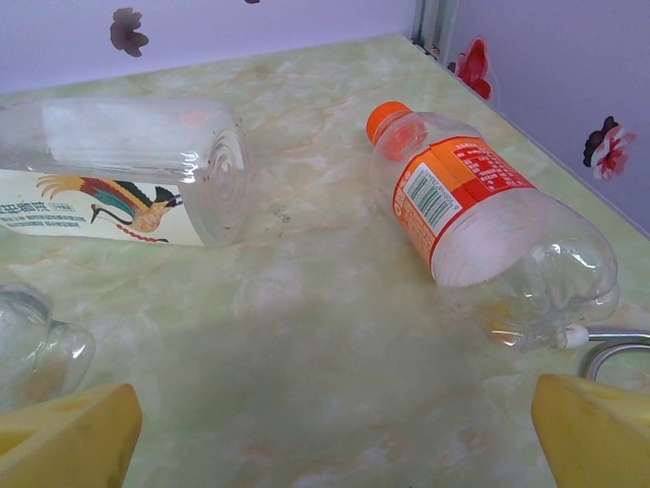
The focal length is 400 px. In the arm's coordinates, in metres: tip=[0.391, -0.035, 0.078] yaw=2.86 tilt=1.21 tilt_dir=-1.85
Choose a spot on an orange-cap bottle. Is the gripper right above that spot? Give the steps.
Orange-cap bottle: pixel (488, 219)
Spot straight below the gripper: (338, 476)
Error right in the image ≈ 0.059 m
Error up in the image ≈ 0.071 m
Image right, in the arm's axes = (cos(yaw), sin(yaw)) = (cos(2.86), sin(2.86)) = (-0.961, 0.278)
Image up, in the arm's axes = (-sin(yaw), cos(yaw)) = (-0.278, -0.961)
Move = error right × image right + error up × image up = 0.059 × (-0.961, 0.278) + 0.071 × (-0.278, -0.961) = (-0.076, -0.052) m
Target = tip + move = (0.391, -0.035) + (-0.076, -0.052) = (0.315, -0.087) m
Length of the move = √((-0.076)² + (-0.052)²) = 0.092 m
Lined up (within 0.02 m)? 0.092 ≥ 0.02, so no
